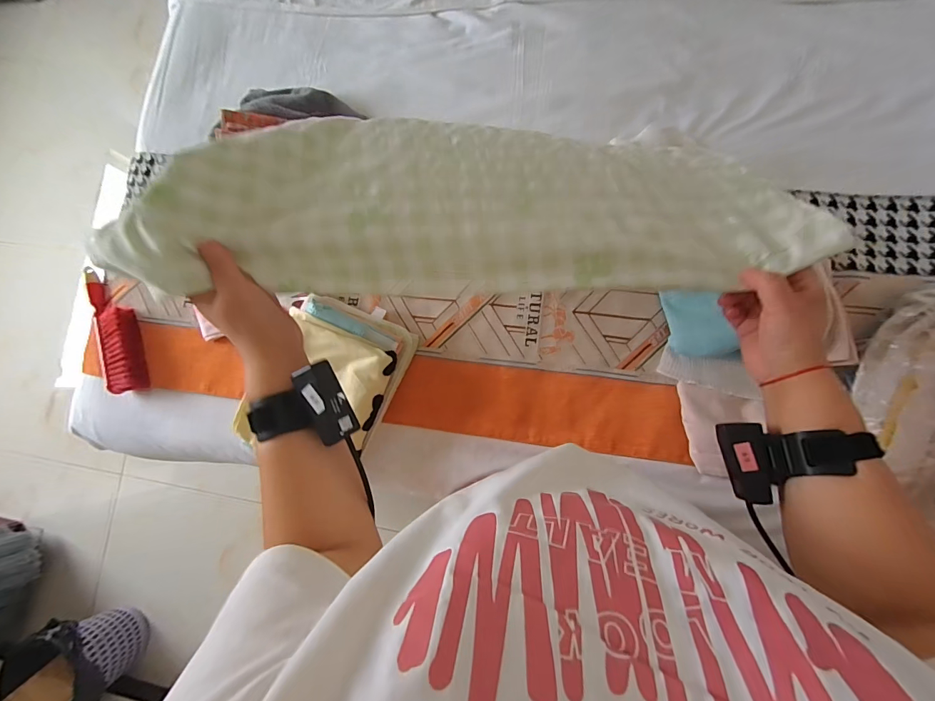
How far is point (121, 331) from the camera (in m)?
0.815
